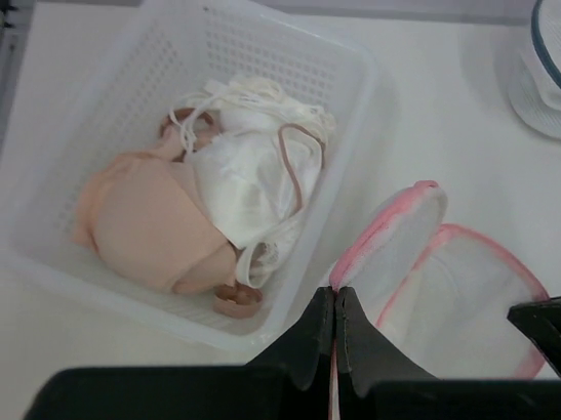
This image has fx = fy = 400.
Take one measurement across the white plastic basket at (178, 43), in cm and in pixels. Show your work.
True size ≈ 26.4 cm
Edges: (69, 114), (328, 213)
Size in the image = √((328 − 69)² + (213 − 114)²) = 277 px
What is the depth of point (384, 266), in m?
0.167
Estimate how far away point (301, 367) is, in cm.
7.7
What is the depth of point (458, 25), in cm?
59.6
